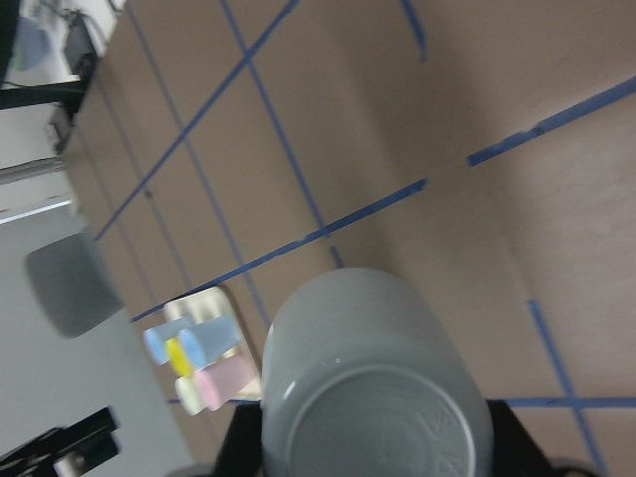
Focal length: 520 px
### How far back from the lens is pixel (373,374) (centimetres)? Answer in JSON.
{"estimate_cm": 12.5}

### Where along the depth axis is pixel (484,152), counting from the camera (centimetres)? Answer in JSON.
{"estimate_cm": 45.0}

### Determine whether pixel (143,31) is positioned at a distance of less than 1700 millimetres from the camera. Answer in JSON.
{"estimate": true}

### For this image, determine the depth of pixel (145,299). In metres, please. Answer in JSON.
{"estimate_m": 1.280}

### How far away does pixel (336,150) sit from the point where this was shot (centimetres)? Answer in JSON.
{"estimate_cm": 59.2}

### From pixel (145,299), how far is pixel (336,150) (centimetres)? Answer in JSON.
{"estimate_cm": 85.4}

